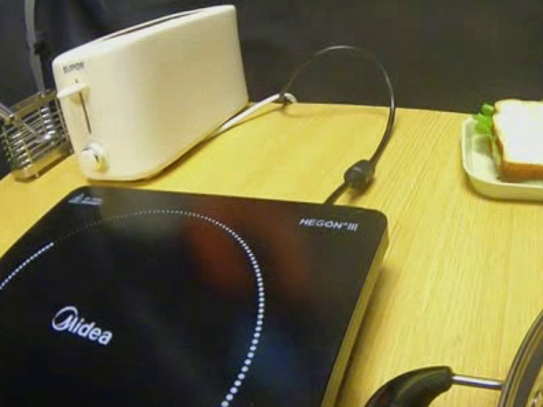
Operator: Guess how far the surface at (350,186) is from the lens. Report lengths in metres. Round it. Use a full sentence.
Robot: The distance from the camera to the surface at (350,186) is 0.34m.
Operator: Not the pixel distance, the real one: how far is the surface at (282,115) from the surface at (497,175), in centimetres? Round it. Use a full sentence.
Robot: Going straight from the surface at (282,115) to the surface at (497,175) covers 29cm.
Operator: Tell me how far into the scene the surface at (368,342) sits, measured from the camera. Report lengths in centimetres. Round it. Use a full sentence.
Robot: Relative to the camera, the surface at (368,342) sits at a depth of 21cm.
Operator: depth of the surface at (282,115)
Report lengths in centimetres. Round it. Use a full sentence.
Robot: The surface at (282,115) has a depth from the camera of 53cm.
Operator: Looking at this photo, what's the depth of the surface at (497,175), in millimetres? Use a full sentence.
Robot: The depth of the surface at (497,175) is 312mm.
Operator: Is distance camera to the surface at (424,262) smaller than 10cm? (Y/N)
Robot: N.
